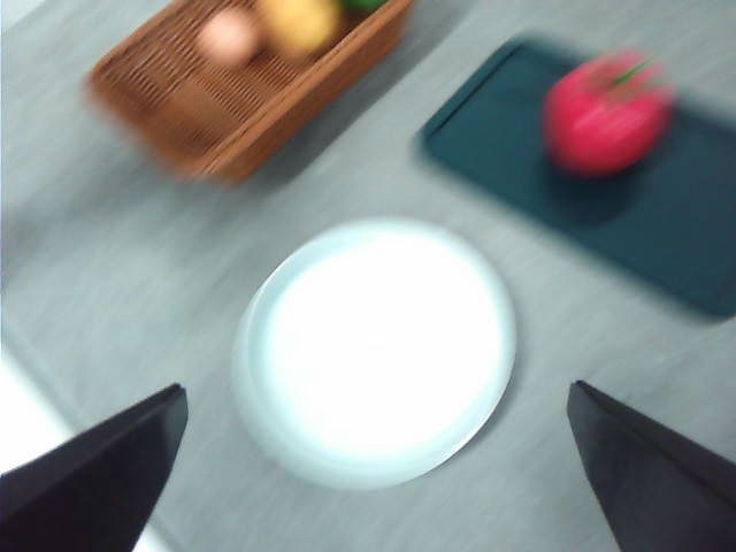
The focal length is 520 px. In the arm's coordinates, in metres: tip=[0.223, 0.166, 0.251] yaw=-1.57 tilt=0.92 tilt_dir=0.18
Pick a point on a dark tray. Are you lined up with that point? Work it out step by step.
Dark tray: at (660, 219)
Spot straight below the gripper: (458, 509)
Offset right in the picture ≈ 0.155 m
Offset up in the picture ≈ 0.185 m
Picture right, in the arm's axes = (cos(yaw), sin(yaw)) = (cos(-1.57), sin(-1.57)) = (0.001, -1.000)
Picture up, in the arm's axes = (-sin(yaw), cos(yaw)) = (1.000, 0.001)
Move = offset right × picture right + offset up × picture up = 0.155 × (0.001, -1.000) + 0.185 × (1.000, 0.001) = (0.185, -0.155) m
Goal = tip + move = (0.223, 0.166) + (0.185, -0.155) = (0.408, 0.011) m
Distance to move = √(0.185² + (-0.155)²) = 0.241 m
Lined up (within 0.02 m)? 0.241 ≥ 0.02, so no
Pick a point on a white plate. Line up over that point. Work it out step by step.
White plate: at (376, 339)
Spot straight below the gripper: (458, 509)
Offset right in the picture ≈ -0.049 m
Offset up in the picture ≈ 0.109 m
Picture right, in the arm's axes = (cos(yaw), sin(yaw)) = (cos(-1.57), sin(-1.57)) = (0.001, -1.000)
Picture up, in the arm's axes = (-sin(yaw), cos(yaw)) = (1.000, 0.001)
Move = offset right × picture right + offset up × picture up = -0.049 × (0.001, -1.000) + 0.109 × (1.000, 0.001) = (0.109, 0.049) m
Goal = tip + move = (0.223, 0.166) + (0.109, 0.049) = (0.332, 0.215) m
Distance to move = √(0.109² + 0.049²) = 0.120 m
Lined up to begin with (within 0.02 m)? 0.120 ≥ 0.02, so no
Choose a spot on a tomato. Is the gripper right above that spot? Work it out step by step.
Tomato: at (610, 108)
Spot straight below the gripper: (458, 509)
Offset right in the picture ≈ 0.121 m
Offset up in the picture ≈ 0.232 m
Picture right, in the arm's axes = (cos(yaw), sin(yaw)) = (cos(-1.57), sin(-1.57)) = (0.001, -1.000)
Picture up, in the arm's axes = (-sin(yaw), cos(yaw)) = (1.000, 0.001)
Move = offset right × picture right + offset up × picture up = 0.121 × (0.001, -1.000) + 0.232 × (1.000, 0.001) = (0.232, -0.121) m
Goal = tip + move = (0.223, 0.166) + (0.232, -0.121) = (0.455, 0.045) m
Distance to move = √(0.232² + (-0.121)²) = 0.262 m
Lined up (within 0.02 m)? 0.262 ≥ 0.02, so no
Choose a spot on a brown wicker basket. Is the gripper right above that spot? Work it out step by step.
Brown wicker basket: at (211, 120)
Spot straight below the gripper: (458, 509)
Offset right in the picture ≈ -0.204 m
Offset up in the picture ≈ 0.333 m
Picture right, in the arm's axes = (cos(yaw), sin(yaw)) = (cos(-1.57), sin(-1.57)) = (0.001, -1.000)
Picture up, in the arm's axes = (-sin(yaw), cos(yaw)) = (1.000, 0.001)
Move = offset right × picture right + offset up × picture up = -0.204 × (0.001, -1.000) + 0.333 × (1.000, 0.001) = (0.333, 0.204) m
Goal = tip + move = (0.223, 0.166) + (0.333, 0.204) = (0.556, 0.370) m
Distance to move = √(0.333² + 0.204²) = 0.391 m
Lined up (within 0.02 m)? 0.391 ≥ 0.02, so no
